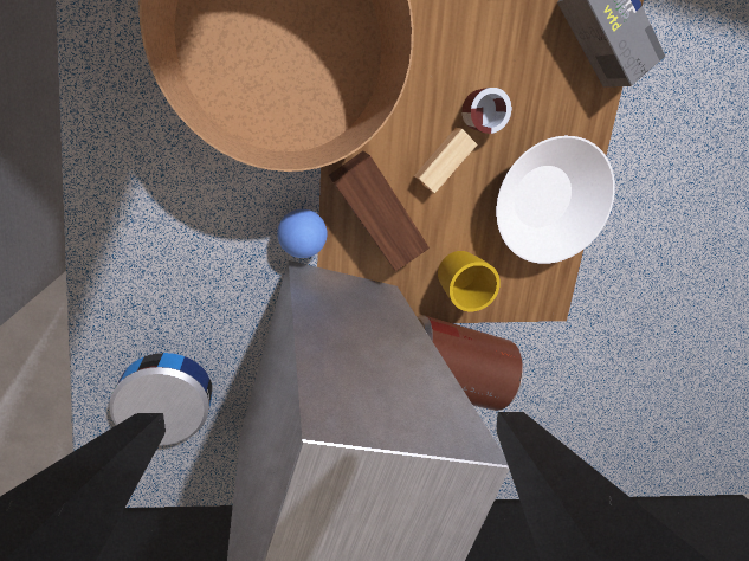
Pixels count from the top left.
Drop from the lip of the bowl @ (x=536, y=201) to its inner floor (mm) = 25
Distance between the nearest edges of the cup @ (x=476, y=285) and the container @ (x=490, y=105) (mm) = 112
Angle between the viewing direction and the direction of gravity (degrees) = 24
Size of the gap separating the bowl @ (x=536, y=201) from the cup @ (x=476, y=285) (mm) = 24
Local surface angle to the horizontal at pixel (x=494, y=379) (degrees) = 15
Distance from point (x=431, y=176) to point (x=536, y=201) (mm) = 115
